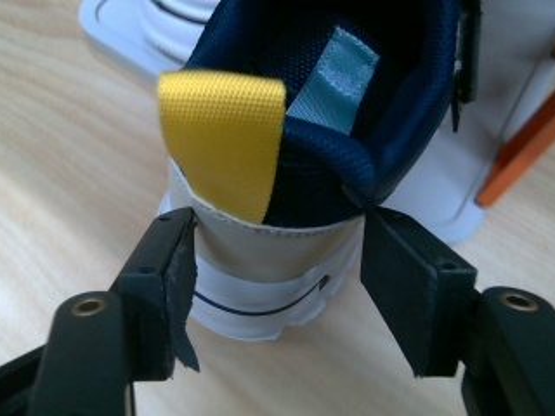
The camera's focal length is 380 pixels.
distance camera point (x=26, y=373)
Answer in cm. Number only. 6.0
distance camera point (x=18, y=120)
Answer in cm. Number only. 19.0
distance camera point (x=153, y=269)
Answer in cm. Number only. 7.0
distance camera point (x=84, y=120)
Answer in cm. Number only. 19.4
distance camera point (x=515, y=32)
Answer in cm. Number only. 23.2
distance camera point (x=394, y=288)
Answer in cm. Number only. 8.7
